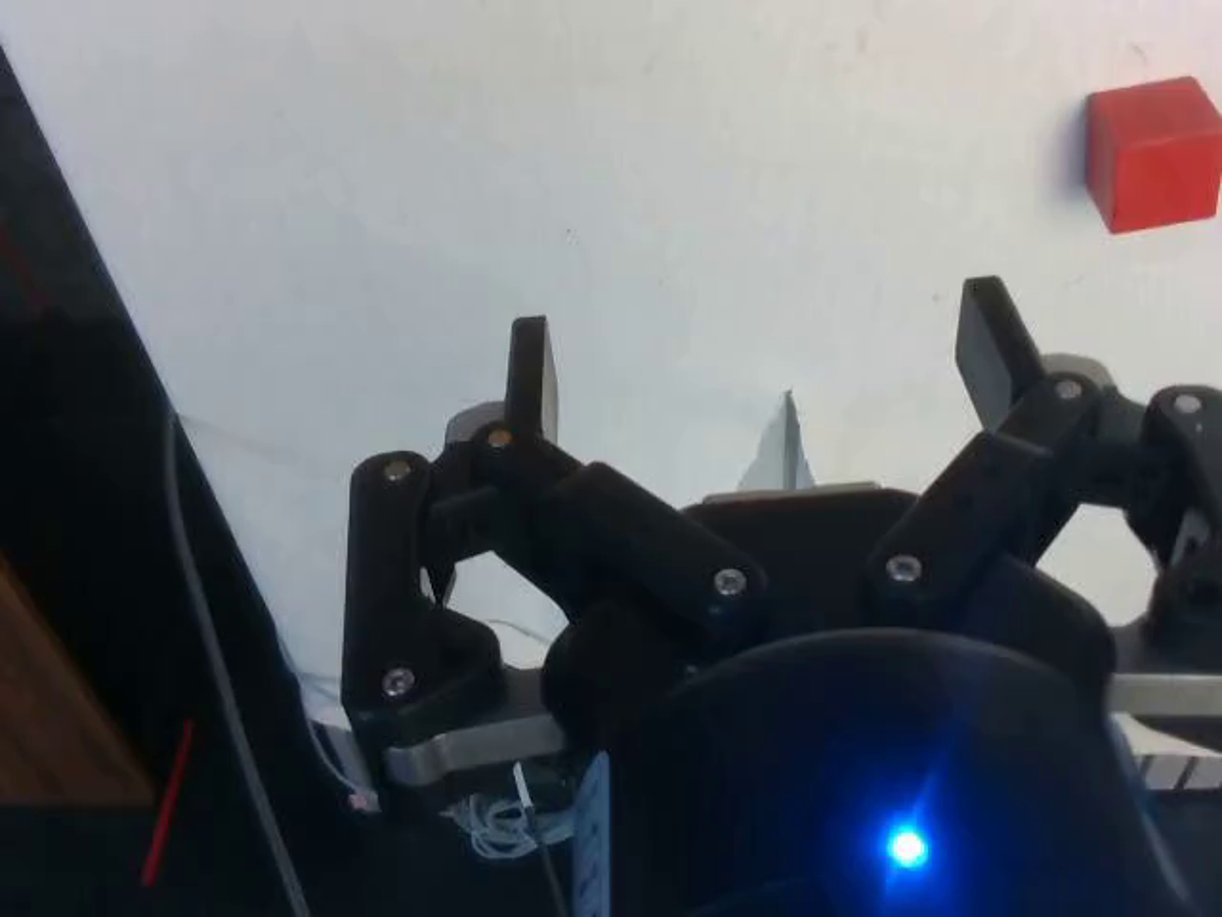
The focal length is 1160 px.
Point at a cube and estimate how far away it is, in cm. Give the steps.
Position in the image: (1156, 155)
Opposite edges: (1137, 84), (1161, 225)
Apparent size = √((1161 - 1137)² + (225 - 84)²) = 143 px
Actual size ≈ 6.7 cm
Distance = focal length × actual size / apparent size = 1160 × 6.7 / 143 = 54.3 cm
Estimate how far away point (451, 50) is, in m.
0.549
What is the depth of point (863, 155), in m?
0.587
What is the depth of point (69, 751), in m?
1.066
